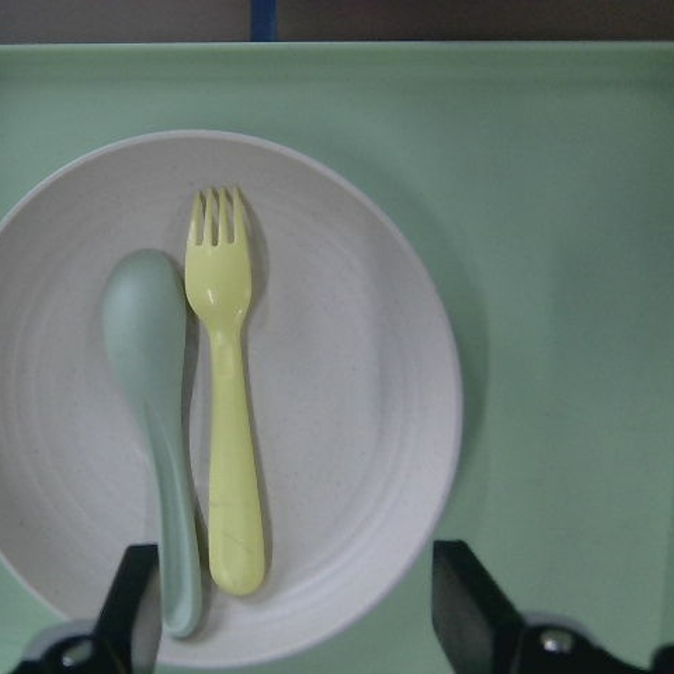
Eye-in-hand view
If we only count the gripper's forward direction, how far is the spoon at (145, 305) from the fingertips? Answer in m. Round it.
0.10 m.

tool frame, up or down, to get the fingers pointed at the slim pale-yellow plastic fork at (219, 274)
Up.

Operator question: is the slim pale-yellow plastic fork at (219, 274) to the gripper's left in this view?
Yes.

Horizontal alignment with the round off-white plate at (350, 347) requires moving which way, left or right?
Right.

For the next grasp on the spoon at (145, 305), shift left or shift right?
Left.

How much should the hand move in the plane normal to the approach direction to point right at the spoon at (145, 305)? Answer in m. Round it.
Left 0.05 m / up 0.06 m.

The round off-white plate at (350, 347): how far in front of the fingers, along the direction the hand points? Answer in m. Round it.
0.10 m.

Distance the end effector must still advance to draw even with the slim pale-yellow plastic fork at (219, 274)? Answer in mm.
96 mm.

